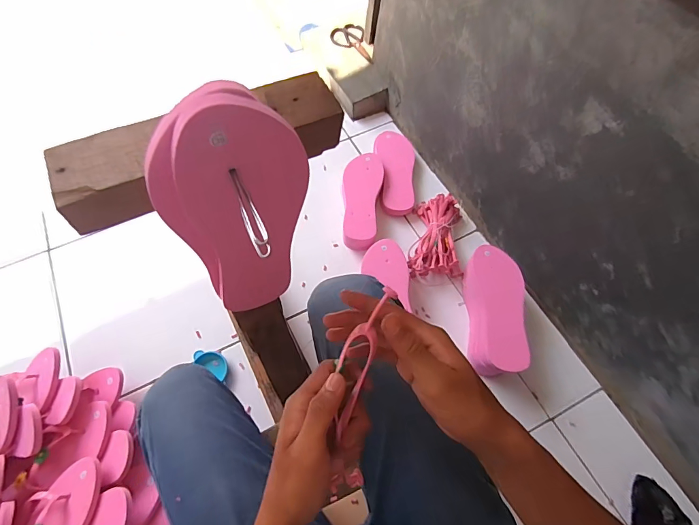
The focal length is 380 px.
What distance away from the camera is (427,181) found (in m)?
0.971

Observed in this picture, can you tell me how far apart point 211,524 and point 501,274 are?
624 mm

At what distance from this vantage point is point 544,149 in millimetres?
678

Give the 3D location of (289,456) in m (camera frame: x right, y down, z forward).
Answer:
(-0.046, 0.143, 0.281)

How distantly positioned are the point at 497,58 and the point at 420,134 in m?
0.303

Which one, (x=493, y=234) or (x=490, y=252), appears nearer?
(x=490, y=252)

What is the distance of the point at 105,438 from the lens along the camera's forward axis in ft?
1.877

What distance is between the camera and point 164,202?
10.16 inches

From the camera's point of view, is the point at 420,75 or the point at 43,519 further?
the point at 420,75

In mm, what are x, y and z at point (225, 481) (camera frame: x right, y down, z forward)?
(-144, 252, 433)

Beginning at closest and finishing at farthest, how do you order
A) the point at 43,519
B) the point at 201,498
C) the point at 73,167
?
the point at 73,167, the point at 201,498, the point at 43,519

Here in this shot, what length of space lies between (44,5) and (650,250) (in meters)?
2.579

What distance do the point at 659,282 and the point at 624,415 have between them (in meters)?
0.297

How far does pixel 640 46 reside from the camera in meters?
0.499

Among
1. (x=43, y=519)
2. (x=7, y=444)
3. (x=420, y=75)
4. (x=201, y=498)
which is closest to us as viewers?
(x=201, y=498)

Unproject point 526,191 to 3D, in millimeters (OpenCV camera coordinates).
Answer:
(334, -137, 753)

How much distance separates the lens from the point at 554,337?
2.626 ft

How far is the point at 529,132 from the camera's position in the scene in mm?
690

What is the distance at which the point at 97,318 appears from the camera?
0.756 metres

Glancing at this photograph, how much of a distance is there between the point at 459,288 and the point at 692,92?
1.587 feet

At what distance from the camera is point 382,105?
105.8 cm

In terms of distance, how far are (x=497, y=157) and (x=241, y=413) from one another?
664 millimetres

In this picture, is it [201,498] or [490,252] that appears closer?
[201,498]
